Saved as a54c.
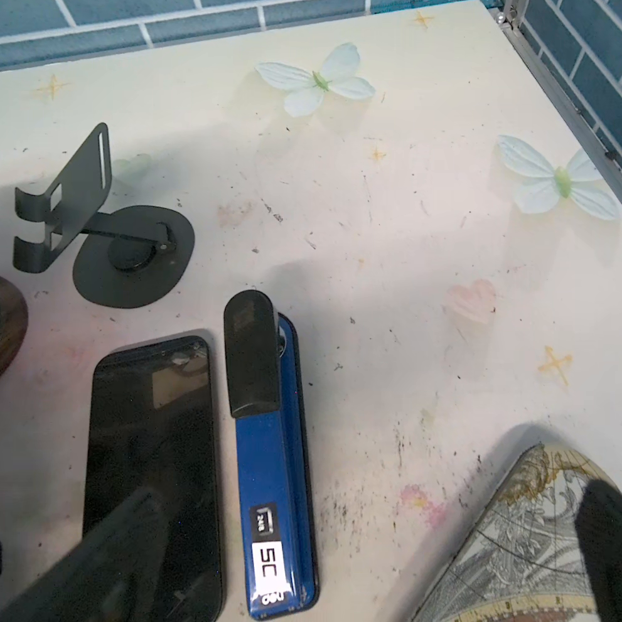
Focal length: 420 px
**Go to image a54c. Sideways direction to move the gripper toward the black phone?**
left

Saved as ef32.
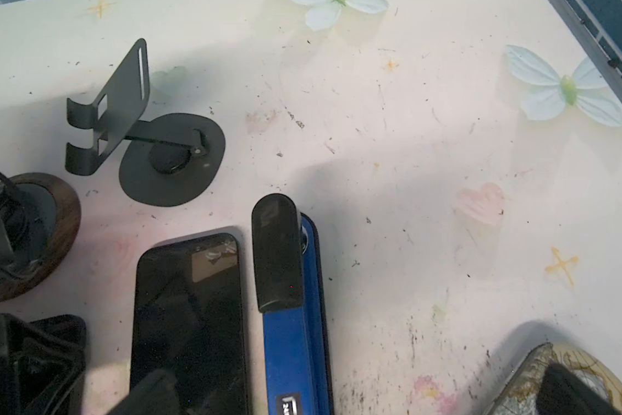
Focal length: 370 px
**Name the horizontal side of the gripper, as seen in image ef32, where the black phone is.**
left

